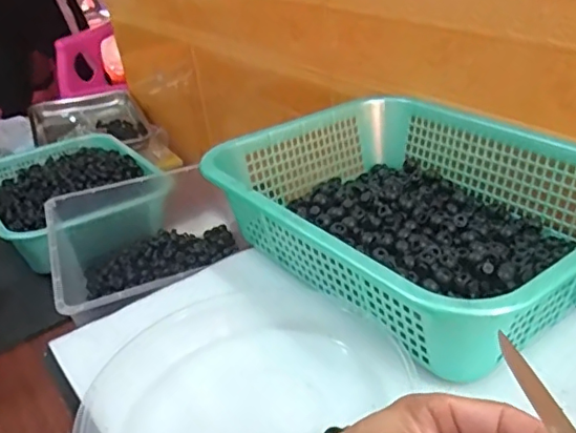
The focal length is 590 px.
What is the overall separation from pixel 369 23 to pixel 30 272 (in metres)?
0.662

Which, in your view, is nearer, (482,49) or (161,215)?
(482,49)

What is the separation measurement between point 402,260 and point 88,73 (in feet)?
6.695

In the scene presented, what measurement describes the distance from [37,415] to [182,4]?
34.49 inches

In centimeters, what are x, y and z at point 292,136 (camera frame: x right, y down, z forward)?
(0.5, -9.4, 68.7)

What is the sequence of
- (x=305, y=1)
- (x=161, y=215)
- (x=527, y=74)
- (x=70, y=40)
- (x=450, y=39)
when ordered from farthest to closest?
(x=70, y=40)
(x=161, y=215)
(x=305, y=1)
(x=450, y=39)
(x=527, y=74)

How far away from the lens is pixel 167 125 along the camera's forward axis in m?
1.665

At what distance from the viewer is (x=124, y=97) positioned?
1.620 meters

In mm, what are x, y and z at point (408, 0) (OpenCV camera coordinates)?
(142, -254, 683)

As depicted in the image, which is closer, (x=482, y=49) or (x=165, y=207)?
(x=482, y=49)

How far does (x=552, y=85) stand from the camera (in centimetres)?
57.7

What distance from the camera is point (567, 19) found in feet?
1.764

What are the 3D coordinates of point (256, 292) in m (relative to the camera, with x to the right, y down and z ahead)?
(-0.029, 0.070, 0.540)

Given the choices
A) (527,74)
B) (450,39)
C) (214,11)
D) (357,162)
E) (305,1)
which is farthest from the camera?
(214,11)

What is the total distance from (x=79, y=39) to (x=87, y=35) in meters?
0.035

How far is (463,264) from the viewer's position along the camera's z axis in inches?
20.64

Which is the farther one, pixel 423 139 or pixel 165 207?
pixel 165 207

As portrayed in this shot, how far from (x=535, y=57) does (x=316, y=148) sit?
264mm

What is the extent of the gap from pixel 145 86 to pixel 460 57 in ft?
3.839

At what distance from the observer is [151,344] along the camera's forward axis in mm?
490

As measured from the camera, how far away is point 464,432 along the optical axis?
25.9cm

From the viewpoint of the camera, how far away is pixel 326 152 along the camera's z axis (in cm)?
72.3

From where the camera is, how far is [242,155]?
65.5 centimetres
